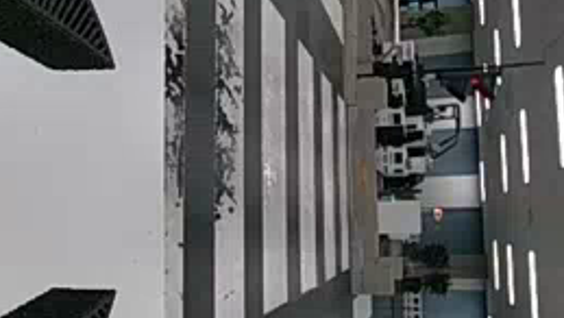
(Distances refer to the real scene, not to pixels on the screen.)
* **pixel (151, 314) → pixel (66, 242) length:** 17 cm
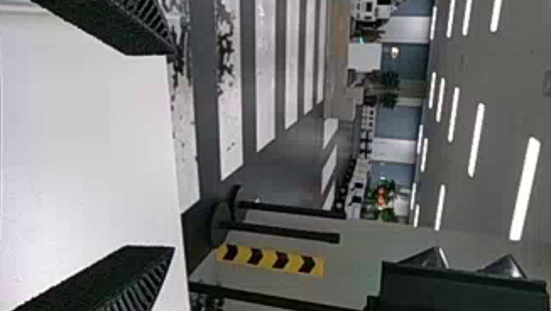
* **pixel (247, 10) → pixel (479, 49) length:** 522 cm
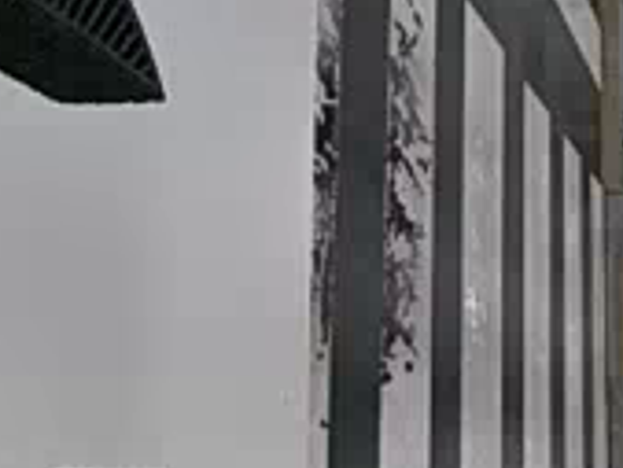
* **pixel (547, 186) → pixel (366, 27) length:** 234 cm
